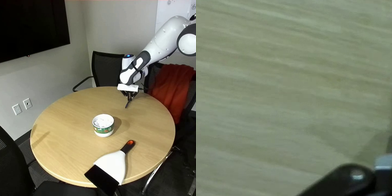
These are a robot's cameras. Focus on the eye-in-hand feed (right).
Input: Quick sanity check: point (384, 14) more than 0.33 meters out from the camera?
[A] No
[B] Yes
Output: A
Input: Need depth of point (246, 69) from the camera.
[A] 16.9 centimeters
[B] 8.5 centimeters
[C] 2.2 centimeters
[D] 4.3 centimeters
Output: A
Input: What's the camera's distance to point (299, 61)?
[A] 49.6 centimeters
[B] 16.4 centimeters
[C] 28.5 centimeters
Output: B
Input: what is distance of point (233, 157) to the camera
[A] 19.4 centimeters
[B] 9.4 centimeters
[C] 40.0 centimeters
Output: A
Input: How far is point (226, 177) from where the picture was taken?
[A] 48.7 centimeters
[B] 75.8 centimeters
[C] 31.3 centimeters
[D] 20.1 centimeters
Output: D
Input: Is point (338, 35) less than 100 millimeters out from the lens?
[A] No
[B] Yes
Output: A
